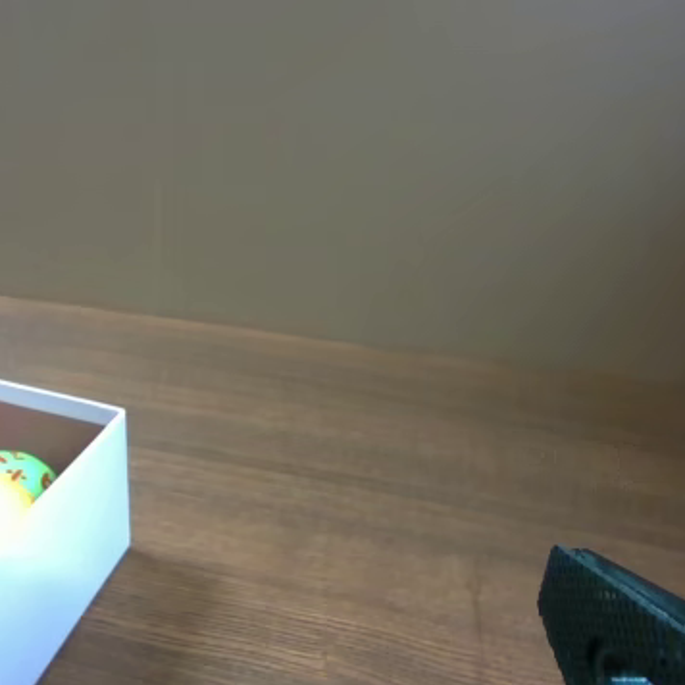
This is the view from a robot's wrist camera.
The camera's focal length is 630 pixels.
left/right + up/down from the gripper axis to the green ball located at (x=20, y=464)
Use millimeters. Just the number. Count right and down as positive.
(-124, 117)
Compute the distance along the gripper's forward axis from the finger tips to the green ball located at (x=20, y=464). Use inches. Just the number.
7.5
